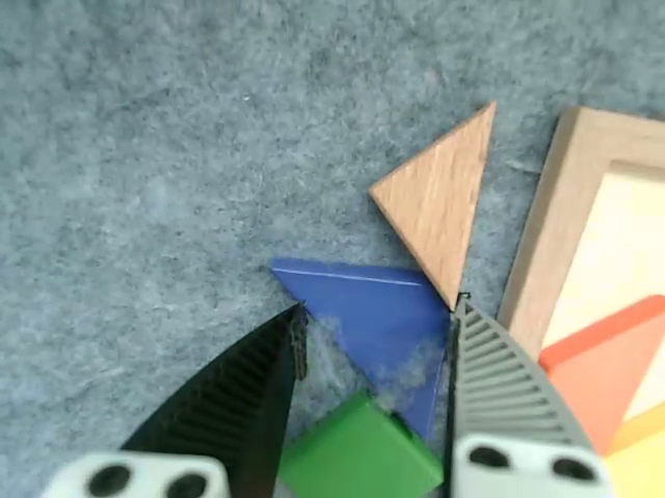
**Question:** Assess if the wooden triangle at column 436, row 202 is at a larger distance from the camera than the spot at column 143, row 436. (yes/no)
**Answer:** Yes

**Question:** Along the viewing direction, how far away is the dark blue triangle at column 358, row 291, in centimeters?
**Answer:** 12.1

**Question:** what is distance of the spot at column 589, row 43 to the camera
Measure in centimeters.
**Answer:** 10.6

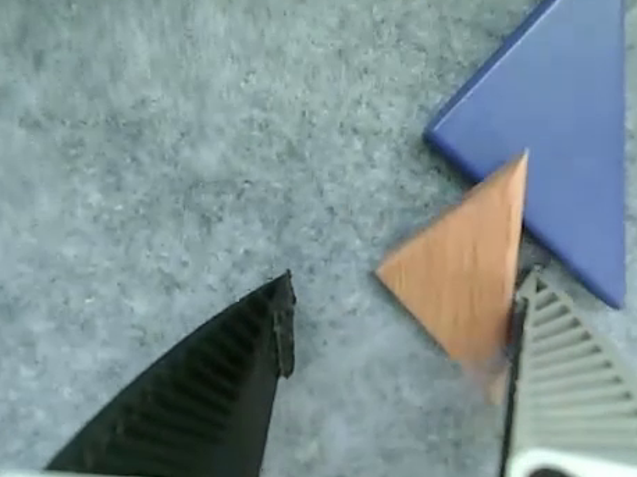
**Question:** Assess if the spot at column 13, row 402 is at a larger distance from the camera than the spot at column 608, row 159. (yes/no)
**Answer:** Yes

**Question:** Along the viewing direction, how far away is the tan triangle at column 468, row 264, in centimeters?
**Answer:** 11.1

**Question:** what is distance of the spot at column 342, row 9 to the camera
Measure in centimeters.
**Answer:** 11.5

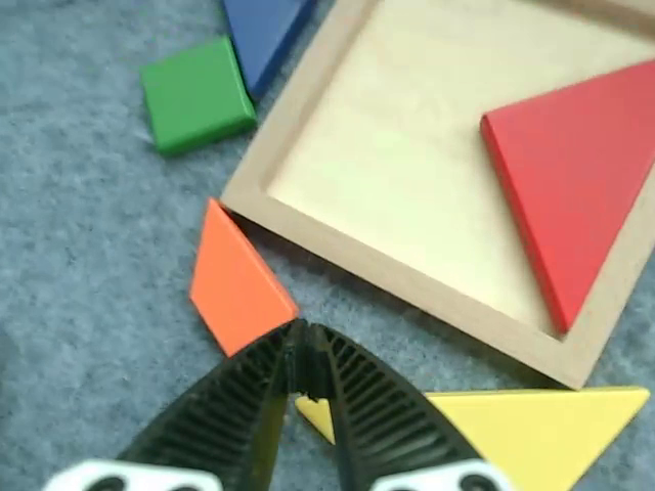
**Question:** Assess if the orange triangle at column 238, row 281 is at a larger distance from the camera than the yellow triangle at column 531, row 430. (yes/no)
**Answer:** Yes

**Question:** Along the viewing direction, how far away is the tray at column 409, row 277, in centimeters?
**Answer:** 13.5

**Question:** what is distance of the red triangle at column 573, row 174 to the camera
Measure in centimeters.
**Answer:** 13.1

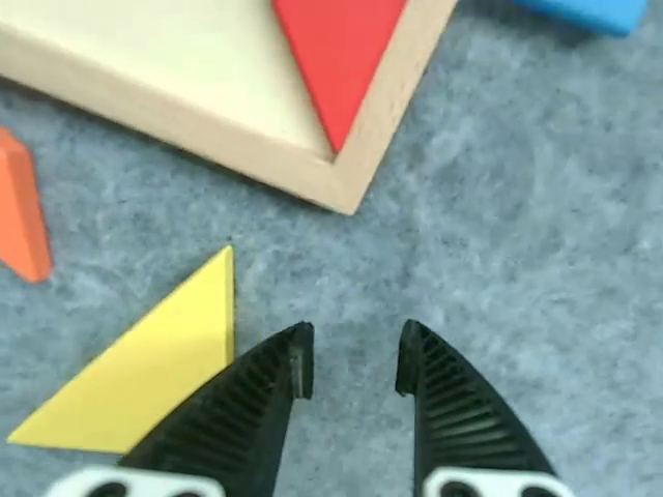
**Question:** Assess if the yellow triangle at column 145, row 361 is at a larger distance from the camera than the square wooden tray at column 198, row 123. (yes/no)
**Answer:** Yes

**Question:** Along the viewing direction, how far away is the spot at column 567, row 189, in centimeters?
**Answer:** 11.7

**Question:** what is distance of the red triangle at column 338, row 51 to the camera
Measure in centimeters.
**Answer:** 9.9

